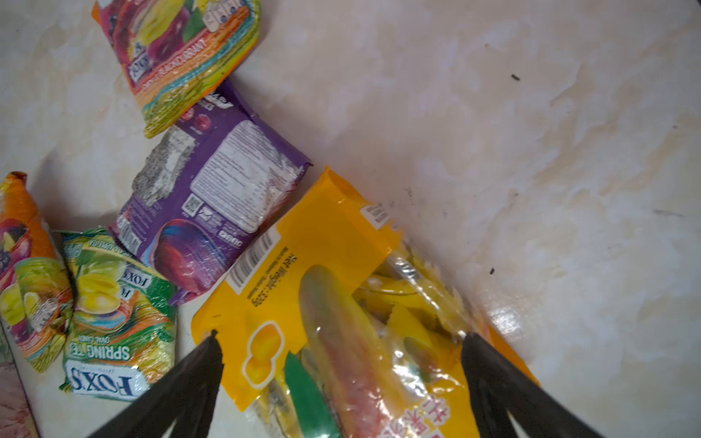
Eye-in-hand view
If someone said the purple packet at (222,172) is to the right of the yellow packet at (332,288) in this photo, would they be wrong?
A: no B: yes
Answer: B
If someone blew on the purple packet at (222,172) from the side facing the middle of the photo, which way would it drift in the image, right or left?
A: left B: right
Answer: A
